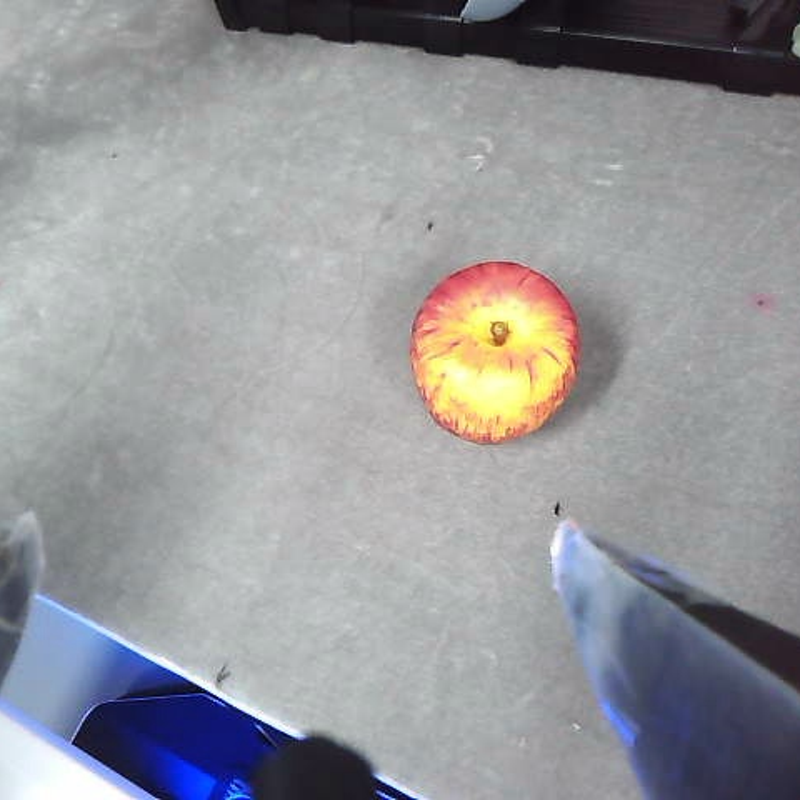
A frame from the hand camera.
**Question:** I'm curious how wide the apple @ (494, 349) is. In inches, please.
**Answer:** Something like 3 inches.

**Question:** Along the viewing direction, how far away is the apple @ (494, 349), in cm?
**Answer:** It's about 30 centimetres away.

